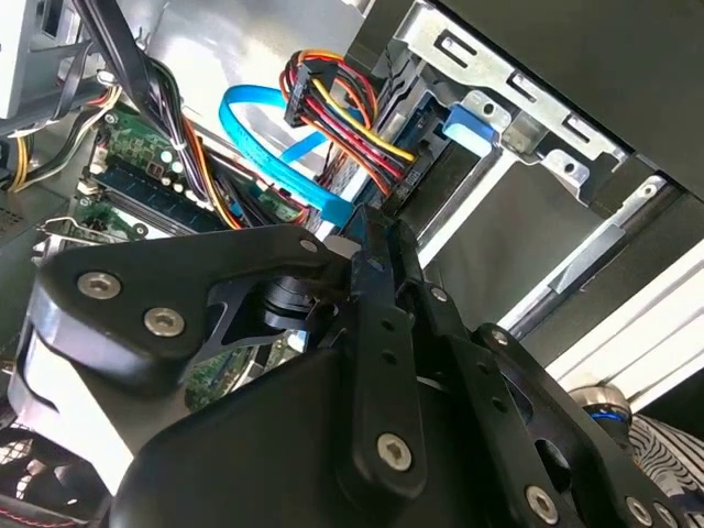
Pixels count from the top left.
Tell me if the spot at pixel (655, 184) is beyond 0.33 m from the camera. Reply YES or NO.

NO

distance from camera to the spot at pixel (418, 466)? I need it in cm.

7

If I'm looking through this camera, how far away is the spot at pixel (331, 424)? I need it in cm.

7

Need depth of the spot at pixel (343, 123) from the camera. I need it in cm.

15

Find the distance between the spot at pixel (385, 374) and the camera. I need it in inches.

3

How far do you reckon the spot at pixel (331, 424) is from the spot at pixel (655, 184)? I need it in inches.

5

